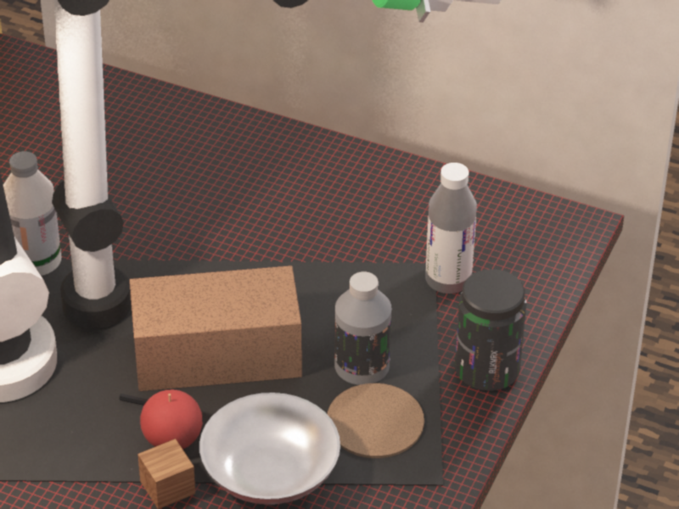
* **est. distance the block at (166, 473) to the box at (216, 327):** 0.18 m
* **the jar at (490, 330) depth estimate:** 2.24 m
* **lens-to-point at (222, 444) distance:** 2.23 m
* **3D dist the jar at (490, 330) to the bowl at (270, 448):** 0.26 m
* **depth reading for the block at (166, 473):** 2.16 m
